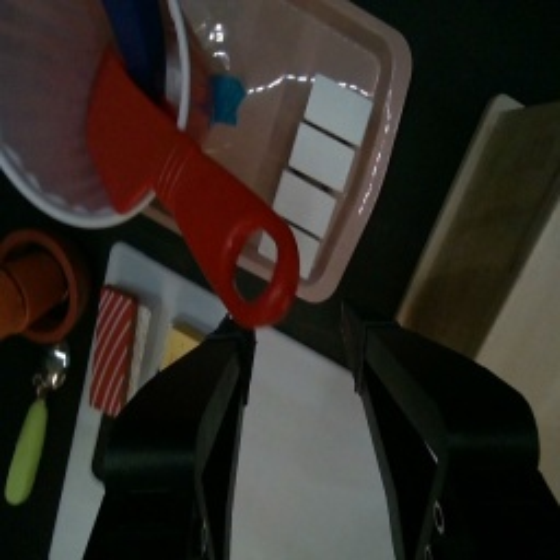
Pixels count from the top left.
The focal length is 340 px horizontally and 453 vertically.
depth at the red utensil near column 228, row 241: 0.117 m
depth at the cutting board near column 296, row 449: 0.295 m
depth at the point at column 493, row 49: 0.218 m
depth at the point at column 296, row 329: 0.274 m
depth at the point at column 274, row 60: 0.231 m
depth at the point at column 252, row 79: 0.235 m
